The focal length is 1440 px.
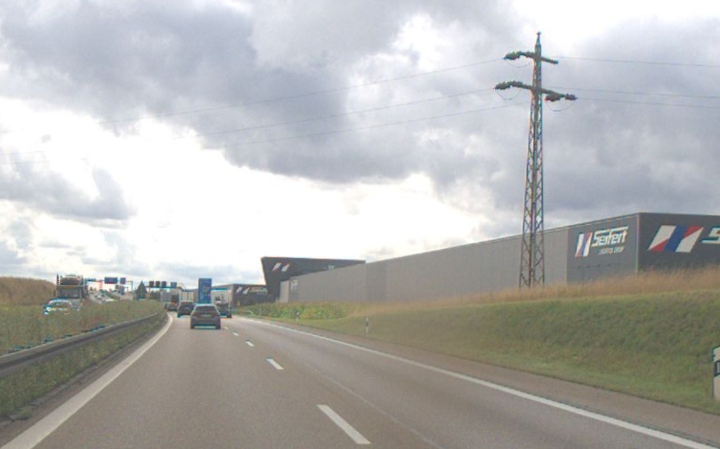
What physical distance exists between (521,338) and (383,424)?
31457 mm

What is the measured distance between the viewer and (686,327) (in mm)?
35511

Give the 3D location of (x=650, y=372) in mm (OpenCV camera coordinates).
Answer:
(6565, 3225, 33058)

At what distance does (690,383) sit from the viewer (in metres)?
29.5

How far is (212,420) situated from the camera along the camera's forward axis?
18.6 metres

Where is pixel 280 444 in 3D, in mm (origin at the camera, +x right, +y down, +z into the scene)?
(-871, 2305, 15652)

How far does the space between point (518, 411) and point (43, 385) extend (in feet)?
24.9

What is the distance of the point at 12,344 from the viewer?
2236cm

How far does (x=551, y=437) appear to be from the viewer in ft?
55.3

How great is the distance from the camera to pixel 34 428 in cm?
1723

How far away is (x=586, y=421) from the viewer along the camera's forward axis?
63.8ft

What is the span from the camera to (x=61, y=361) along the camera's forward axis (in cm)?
2598

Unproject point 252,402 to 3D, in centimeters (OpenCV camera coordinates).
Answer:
(-167, 263, 2215)

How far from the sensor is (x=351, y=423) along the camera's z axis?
1844cm
